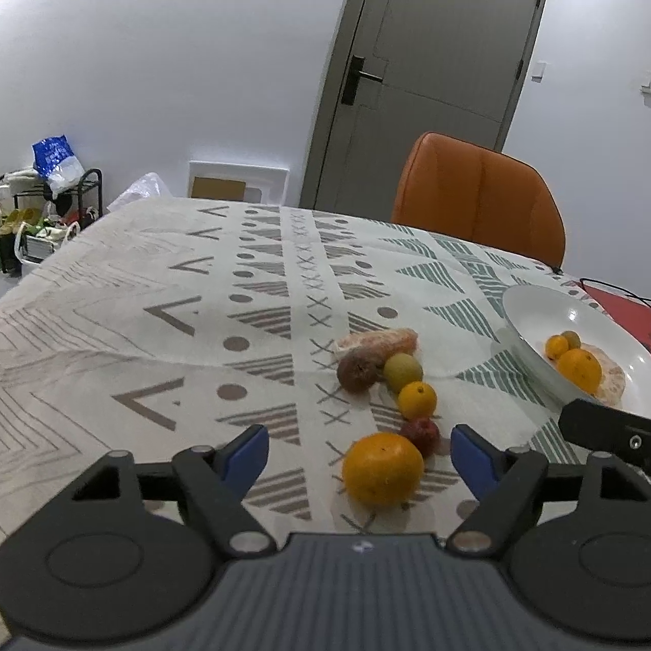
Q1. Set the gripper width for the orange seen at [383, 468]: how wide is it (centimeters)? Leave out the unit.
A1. 3.9

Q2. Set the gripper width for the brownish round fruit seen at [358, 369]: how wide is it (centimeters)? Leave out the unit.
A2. 2.5

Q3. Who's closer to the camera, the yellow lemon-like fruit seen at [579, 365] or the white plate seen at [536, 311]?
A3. yellow lemon-like fruit

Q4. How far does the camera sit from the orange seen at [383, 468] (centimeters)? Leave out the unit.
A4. 16.3

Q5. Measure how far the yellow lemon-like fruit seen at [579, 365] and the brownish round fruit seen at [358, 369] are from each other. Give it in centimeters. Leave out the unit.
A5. 18.5

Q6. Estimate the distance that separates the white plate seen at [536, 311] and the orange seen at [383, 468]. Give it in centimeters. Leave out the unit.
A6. 28.6

